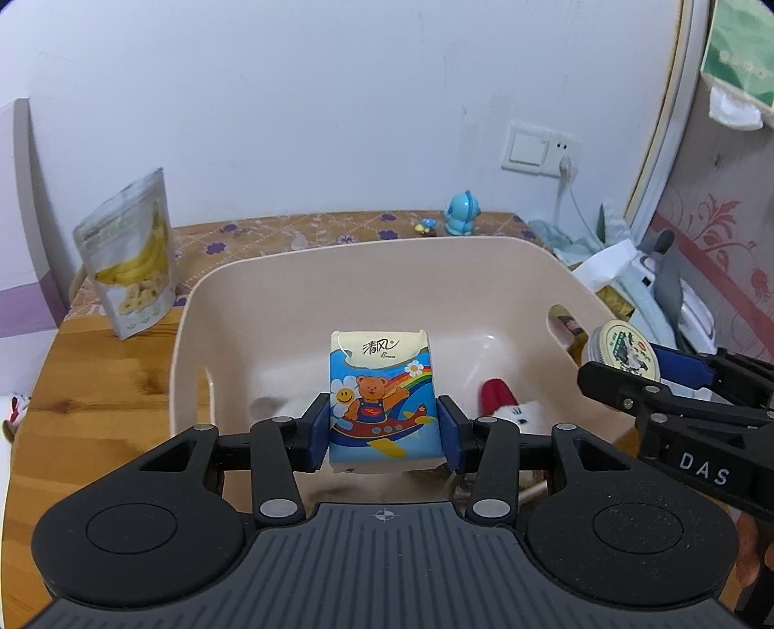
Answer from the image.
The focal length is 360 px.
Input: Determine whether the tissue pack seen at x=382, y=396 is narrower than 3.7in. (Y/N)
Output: Y
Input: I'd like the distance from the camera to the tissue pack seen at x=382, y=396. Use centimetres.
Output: The distance between the lens and the tissue pack seen at x=382, y=396 is 14.1cm.
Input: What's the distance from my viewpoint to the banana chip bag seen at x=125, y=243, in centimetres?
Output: The distance from the camera to the banana chip bag seen at x=125, y=243 is 27.8cm.
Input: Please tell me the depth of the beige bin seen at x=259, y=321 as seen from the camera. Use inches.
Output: The range from the camera to the beige bin seen at x=259, y=321 is 11.2in.
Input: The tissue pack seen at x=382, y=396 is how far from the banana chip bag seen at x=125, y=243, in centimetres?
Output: In the real scene, the banana chip bag seen at x=125, y=243 and the tissue pack seen at x=382, y=396 are separated by 30.5cm, point to point.
